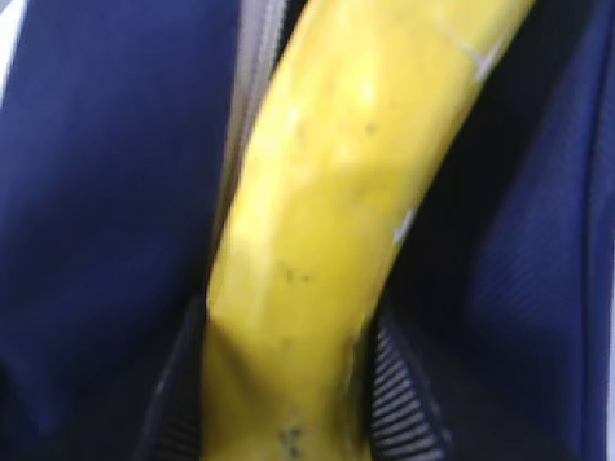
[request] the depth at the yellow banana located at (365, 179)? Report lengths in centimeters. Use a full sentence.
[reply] From the viewpoint of this photo, the yellow banana located at (365, 179) is 9.7 cm away.
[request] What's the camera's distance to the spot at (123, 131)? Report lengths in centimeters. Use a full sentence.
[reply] The spot at (123, 131) appears at a camera distance of 11.5 cm.
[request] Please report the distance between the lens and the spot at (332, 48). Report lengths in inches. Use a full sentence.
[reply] Along the camera's viewing axis, the spot at (332, 48) is 3.7 in out.
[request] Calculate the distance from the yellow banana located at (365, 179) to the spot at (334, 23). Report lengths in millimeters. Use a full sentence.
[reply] Between the yellow banana located at (365, 179) and the spot at (334, 23), the distance is 23 mm.
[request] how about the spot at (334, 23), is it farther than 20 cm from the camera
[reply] nope
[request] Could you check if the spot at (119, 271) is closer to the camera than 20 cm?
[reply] yep
